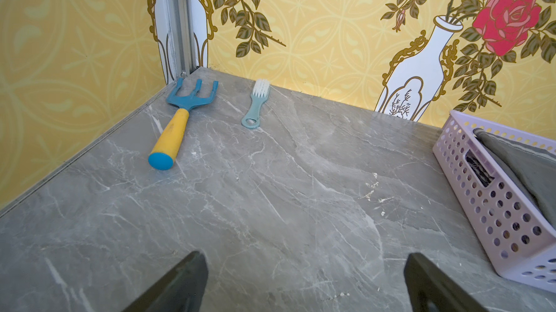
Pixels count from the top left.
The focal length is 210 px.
teleop check: sideways distance from claw to the basket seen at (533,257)? I need it in centimeters. Number only. Positive means left.
-23.0
Compute the distance along the gripper's forward axis from the finger tips to the basket. I need it in centimeters. Number only.
7.6
